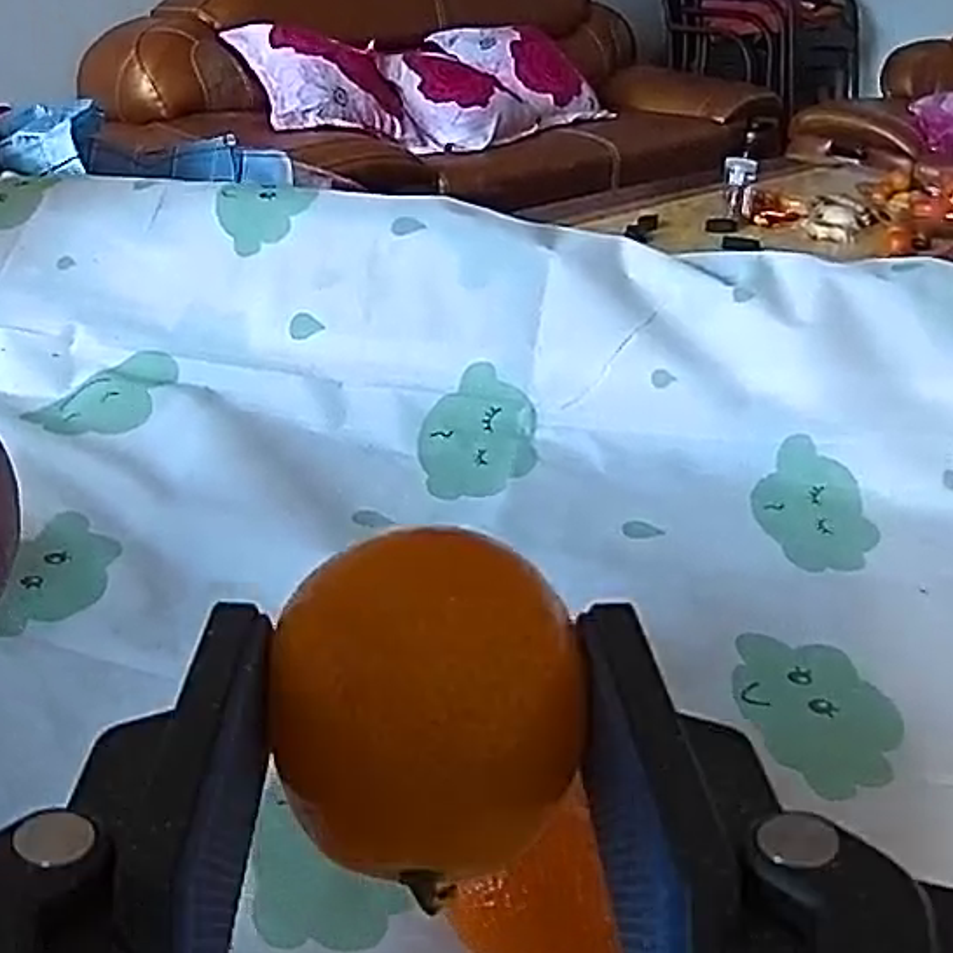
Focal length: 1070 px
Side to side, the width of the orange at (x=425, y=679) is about 34mm.
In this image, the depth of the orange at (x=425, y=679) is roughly 103mm.
